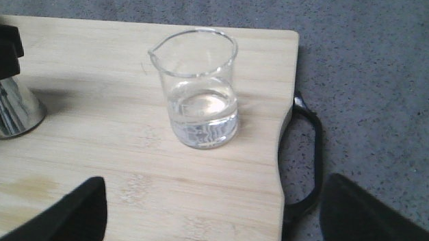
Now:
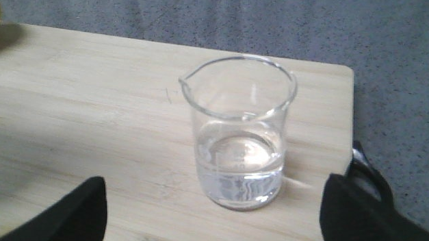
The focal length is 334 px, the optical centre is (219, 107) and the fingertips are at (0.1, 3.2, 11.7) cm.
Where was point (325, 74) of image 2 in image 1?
[275, 39]
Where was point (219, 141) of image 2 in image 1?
[186, 99]
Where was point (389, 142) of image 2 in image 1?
[327, 90]
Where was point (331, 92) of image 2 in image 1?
[279, 53]
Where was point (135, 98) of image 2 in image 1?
[115, 72]
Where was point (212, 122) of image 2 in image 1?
[179, 85]
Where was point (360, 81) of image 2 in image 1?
[307, 42]
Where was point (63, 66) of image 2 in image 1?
[47, 50]
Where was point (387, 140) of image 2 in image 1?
[325, 88]
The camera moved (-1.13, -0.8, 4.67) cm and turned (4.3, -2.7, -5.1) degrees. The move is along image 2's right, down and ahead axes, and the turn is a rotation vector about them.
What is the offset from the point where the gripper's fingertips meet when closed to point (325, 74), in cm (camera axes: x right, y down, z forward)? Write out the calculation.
In image 1: (275, 39)
Lens distortion: small
With the camera's turn undone = (275, 39) rotated by (-4.3, 2.7, 5.1) degrees = (295, 70)
Shift in x = 295 - 325 = -30 px
Pixels from centre = 295 - 219 = 76 px
Depth = (focal length * move right - pixels from centre * move ahead) / shift = (334 * (-1.13) - 76 * 4.67) / (-30) = (-377.42 - 354.92) / (-30) = -732.34 / (-30) = 24.4 cm
Right of the camera = (x - centre x) * depth / focal length = (325 - 219) * 24.4 / 334 = 7.7 cm
Down from the camera = (y - centre y) * depth / focal length = (74 - 107) * 24.4 / 334 = -2.4 cm
From the fingertips = (right, down, depth) - fingertips = (7.7, -2.4, 24.4) - (0.1, 3.2, 11.7) = (7.6, -5.6, 12.7) cm
Would closing now pinch that exact spot? no
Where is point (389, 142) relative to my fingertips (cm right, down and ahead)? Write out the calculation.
In image 1: (327, 90)
Lens distortion: small
With the camera's turn undone = (327, 90) rotated by (-4.3, 2.7, 5.1) degrees = (345, 126)
Shift in x = 345 - 389 = -44 px
Pixels from centre = 345 - 219 = 126 px
Depth = (focal length * move right - pixels from centre * move ahead) / shift = (334 * (-1.13) - 126 * 4.67) / (-44) = (-377.42 - 588.42) / (-44) = -965.84 / (-44) = 22.0 cm
Right of the camera = (x - centre x) * depth / focal length = (389 - 219) * 22.0 / 334 = 11.2 cm
Down from the camera = (y - centre y) * depth / focal length = (142 - 107) * 22.0 / 334 = 2.3 cm
From the fingertips = (right, down, depth) - fingertips = (11.2, 2.3, 22.0) - (0.1, 3.2, 11.7) = (11.1, -0.9, 10.3) cm
Would closing now pinch that exact spot? no
